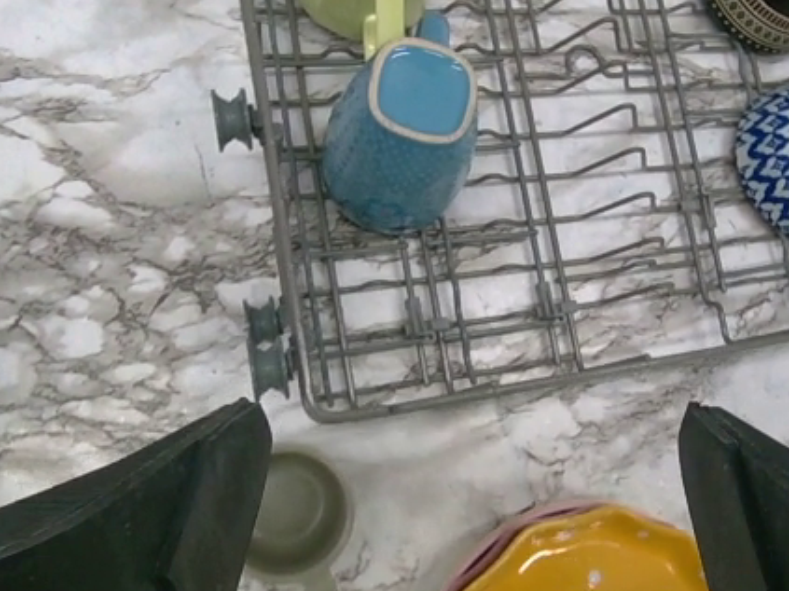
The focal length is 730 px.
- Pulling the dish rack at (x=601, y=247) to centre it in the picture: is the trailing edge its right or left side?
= right
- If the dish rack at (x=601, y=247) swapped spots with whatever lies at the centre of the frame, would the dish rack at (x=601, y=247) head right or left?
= left
